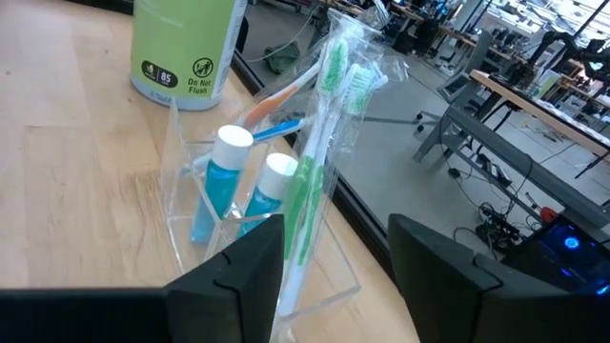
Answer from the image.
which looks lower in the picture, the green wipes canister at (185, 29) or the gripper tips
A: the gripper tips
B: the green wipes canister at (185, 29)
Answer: A
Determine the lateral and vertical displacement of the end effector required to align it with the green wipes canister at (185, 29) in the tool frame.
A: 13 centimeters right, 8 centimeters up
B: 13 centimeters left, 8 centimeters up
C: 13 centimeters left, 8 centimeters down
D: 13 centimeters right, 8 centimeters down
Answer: B
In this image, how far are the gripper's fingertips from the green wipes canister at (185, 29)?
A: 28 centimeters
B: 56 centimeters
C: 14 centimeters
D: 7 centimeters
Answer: A
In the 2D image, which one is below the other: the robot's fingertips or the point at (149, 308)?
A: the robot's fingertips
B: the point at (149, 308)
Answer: B
